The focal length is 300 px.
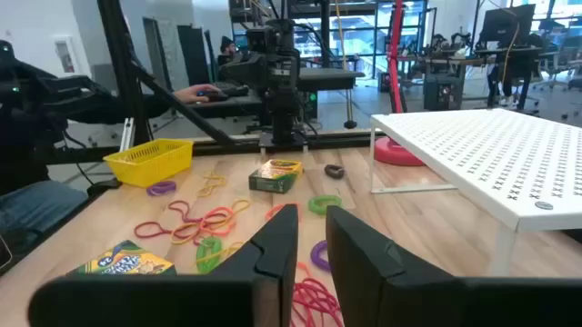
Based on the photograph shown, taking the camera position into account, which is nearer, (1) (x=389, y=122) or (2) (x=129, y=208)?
(1) (x=389, y=122)

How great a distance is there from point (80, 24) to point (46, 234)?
3960 millimetres

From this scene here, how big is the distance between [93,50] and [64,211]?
3.839m

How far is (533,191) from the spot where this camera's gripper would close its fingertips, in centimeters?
19.8

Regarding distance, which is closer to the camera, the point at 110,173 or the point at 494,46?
the point at 110,173

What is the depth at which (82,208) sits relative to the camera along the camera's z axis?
0.521 meters

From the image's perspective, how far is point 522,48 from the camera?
10.553ft

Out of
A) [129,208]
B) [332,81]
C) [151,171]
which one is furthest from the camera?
[332,81]

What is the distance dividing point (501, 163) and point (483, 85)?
14.740 ft

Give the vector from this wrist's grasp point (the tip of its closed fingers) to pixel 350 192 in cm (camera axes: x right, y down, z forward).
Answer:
(10.0, 2.9, 42.1)

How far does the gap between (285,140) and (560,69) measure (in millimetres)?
4525

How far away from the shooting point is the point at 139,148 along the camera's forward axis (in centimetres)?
67.0

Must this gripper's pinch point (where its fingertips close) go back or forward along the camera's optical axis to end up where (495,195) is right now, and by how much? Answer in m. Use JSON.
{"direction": "forward", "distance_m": 0.102}

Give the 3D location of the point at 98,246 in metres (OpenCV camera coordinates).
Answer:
(-0.266, 0.113, 0.409)

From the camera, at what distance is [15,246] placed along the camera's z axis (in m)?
0.403

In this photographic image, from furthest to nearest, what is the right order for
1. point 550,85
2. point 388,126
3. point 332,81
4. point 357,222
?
point 550,85, point 332,81, point 388,126, point 357,222

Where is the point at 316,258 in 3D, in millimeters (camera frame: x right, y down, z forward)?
(34, 115, 364)

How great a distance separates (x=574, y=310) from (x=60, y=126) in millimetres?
915

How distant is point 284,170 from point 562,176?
15.94 inches

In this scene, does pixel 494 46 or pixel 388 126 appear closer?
pixel 388 126

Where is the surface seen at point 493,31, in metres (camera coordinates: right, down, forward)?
(2.329, -1.531, 3.318)

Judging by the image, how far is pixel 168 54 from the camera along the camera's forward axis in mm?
4177

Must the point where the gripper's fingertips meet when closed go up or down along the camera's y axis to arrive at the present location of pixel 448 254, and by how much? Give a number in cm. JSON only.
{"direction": "down", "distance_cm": 9.1}

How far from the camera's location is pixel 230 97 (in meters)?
1.223

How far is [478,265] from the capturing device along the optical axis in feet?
1.112

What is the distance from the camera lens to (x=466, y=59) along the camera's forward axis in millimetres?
3231

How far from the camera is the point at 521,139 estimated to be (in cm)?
33.1
